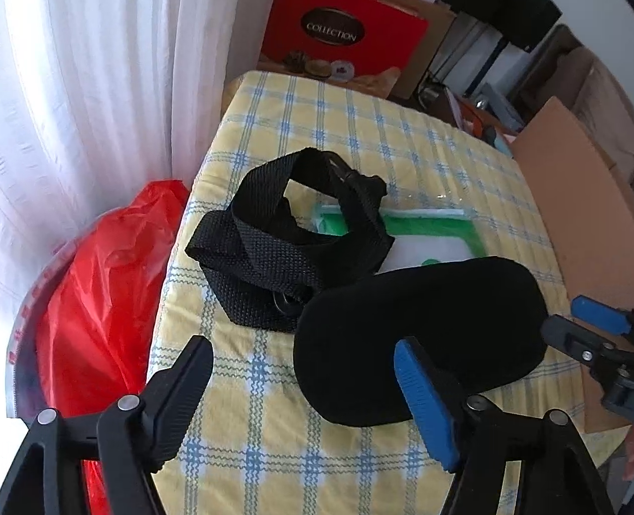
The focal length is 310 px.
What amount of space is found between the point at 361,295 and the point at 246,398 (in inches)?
2.97

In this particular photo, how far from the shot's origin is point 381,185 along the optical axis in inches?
7.80

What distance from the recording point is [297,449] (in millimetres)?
130

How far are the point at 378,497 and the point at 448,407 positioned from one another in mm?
100

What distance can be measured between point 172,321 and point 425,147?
262mm

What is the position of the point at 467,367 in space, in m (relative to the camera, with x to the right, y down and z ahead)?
(0.088, 0.063, 0.156)

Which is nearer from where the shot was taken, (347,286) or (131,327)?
(347,286)

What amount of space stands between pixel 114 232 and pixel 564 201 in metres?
0.49

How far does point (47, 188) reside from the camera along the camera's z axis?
0.20 m

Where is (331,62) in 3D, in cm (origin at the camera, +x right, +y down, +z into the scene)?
(3.1, -37.5, 50.7)

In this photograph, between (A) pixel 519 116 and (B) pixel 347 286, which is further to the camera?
(A) pixel 519 116

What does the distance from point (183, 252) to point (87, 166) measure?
8.72 inches

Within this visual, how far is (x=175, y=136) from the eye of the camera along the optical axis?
28.6 cm

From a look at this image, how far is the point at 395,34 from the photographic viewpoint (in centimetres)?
44.4

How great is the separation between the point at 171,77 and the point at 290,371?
26.1cm

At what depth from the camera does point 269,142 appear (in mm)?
219

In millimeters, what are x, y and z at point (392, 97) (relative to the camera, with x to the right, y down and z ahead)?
(186, -385, 660)

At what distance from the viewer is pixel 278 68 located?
515mm

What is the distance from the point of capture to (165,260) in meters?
0.26

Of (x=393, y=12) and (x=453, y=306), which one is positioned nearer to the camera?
(x=453, y=306)

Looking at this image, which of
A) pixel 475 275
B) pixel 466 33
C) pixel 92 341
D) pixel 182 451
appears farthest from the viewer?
pixel 466 33

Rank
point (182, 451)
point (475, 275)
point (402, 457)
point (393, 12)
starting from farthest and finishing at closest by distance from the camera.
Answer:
point (393, 12) > point (475, 275) > point (402, 457) > point (182, 451)

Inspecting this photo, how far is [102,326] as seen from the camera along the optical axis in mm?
219
